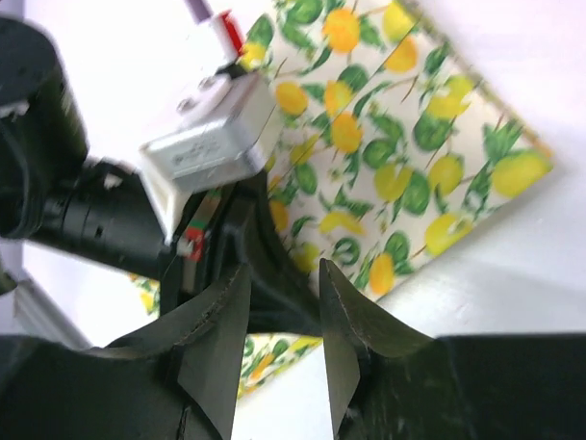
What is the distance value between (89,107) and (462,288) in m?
0.460

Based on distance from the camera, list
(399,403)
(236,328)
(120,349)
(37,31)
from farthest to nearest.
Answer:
(37,31) > (236,328) > (120,349) > (399,403)

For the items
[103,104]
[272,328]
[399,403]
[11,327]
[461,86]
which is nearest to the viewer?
[399,403]

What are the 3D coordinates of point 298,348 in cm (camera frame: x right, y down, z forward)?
(0.4, 9.2, 27.3)

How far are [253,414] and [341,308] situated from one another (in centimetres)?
26.2

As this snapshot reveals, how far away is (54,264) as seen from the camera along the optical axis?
1.875 feet

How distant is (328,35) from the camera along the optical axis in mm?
231

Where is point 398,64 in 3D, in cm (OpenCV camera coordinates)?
(5.8, -8.5, 20.7)

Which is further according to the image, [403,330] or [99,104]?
[99,104]

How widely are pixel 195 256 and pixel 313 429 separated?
0.587 feet

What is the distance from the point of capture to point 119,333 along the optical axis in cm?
45.0

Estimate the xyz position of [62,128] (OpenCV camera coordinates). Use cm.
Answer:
(-9.6, -3.8, 15.8)

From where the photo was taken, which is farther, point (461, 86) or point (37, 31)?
point (461, 86)

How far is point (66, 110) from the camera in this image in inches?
6.14

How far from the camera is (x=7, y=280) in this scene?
193mm

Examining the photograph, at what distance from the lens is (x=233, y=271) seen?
13.2cm

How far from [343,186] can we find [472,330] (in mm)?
107

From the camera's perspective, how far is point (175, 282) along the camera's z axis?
0.183 m

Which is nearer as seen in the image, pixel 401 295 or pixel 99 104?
pixel 401 295

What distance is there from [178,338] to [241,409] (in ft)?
0.927

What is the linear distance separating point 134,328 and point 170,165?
0.350 meters

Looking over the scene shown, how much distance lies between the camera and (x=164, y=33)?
1.147ft

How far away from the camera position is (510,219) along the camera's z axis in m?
0.183
